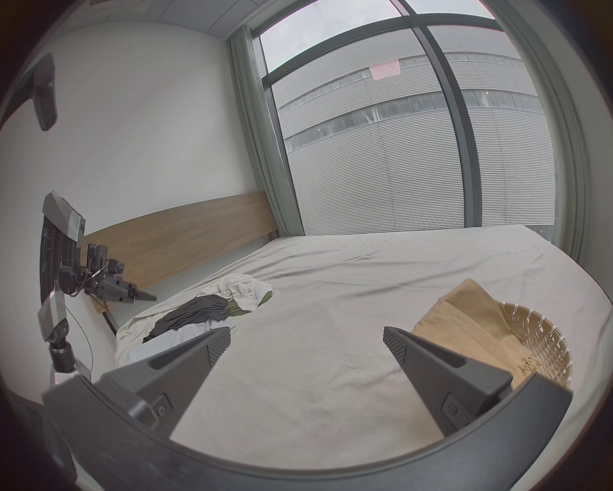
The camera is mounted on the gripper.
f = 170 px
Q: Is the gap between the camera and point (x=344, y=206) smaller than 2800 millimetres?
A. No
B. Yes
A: B. Yes
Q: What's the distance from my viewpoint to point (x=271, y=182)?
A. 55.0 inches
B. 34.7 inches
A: A. 55.0 inches
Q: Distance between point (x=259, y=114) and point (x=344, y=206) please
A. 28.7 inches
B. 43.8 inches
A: B. 43.8 inches
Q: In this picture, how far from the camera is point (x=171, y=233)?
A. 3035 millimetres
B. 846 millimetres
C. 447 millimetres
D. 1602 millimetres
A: B. 846 millimetres
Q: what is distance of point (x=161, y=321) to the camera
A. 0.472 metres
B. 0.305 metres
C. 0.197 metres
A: A. 0.472 metres
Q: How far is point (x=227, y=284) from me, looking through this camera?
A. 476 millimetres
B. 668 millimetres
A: B. 668 millimetres
